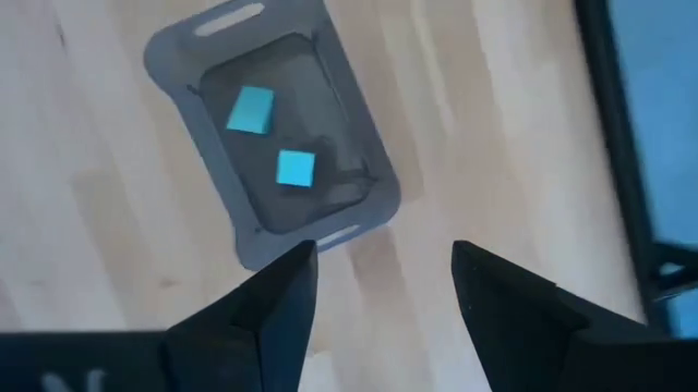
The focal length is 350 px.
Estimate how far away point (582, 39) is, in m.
0.354
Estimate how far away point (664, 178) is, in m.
0.398
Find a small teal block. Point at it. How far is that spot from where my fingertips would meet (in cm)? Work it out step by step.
Where the fingertips would meet: pixel (383, 254), depth ≈ 10.9 cm
Small teal block: pixel (251, 114), depth ≈ 31.4 cm
Ahead = object depth - fingertip depth = 31.4 - 10.9 = 20.5 cm
Right of the fingertips ≈ -9.7 cm
Down from the fingertips ≈ -8.9 cm
Straight-line distance = √(ahead² + right² + down²) = √(20.5² + (-9.7)² + (-8.9)²) = 24.4 cm
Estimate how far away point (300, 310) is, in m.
0.086
